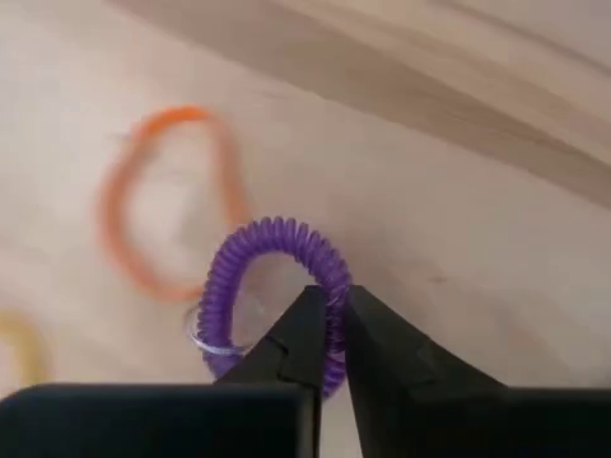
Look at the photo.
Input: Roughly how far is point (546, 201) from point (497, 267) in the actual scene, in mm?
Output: Just about 26 mm.
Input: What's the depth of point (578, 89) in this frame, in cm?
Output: It's about 13.2 cm away.
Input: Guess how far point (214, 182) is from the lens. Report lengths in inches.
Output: Somewhere near 5.6 in.
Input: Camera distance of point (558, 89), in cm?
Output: It's about 13.2 cm away.
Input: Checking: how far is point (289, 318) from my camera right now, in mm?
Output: About 83 mm.
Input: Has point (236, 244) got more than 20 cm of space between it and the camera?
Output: no
